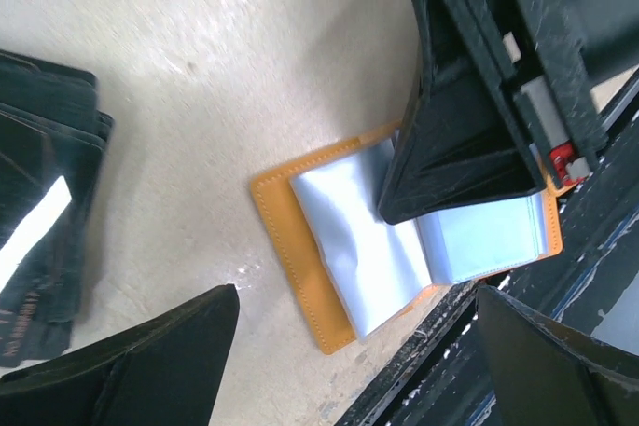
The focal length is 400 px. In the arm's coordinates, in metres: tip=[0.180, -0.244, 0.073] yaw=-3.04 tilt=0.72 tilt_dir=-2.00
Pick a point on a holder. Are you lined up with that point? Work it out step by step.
Holder: pixel (304, 243)
Spot straight below the gripper: (309, 249)
Offset right in the image ≈ -0.003 m
Offset up in the image ≈ 0.003 m
Image right, in the arm's axes = (cos(yaw), sin(yaw)) = (cos(-3.04), sin(-3.04)) = (-0.995, -0.101)
Image up, in the arm's axes = (-sin(yaw), cos(yaw)) = (0.101, -0.995)
Move = offset right × image right + offset up × image up = -0.003 × (-0.995, -0.101) + 0.003 × (0.101, -0.995) = (0.003, -0.003) m
Goal = tip + move = (0.180, -0.244) + (0.003, -0.003) = (0.183, -0.247) m
Length of the move = √(0.003² + (-0.003)²) = 0.004 m
Lined up (within 0.02 m)? 0.004 < 0.02, so yes
